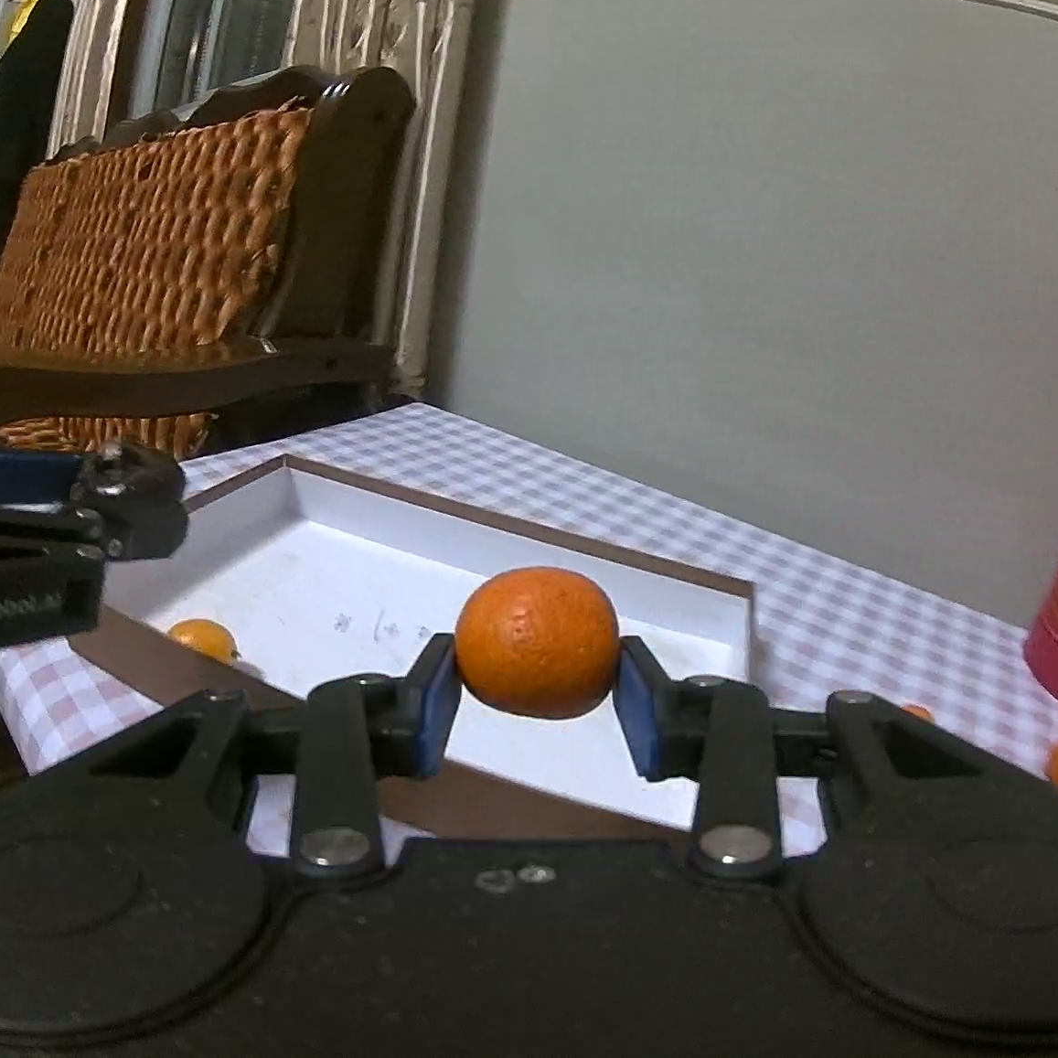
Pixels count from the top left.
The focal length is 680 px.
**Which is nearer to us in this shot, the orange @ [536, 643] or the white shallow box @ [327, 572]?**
The orange is closer.

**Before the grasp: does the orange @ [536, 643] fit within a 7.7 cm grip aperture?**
Yes.

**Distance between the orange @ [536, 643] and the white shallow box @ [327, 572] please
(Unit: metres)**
That's roughly 0.313 m.

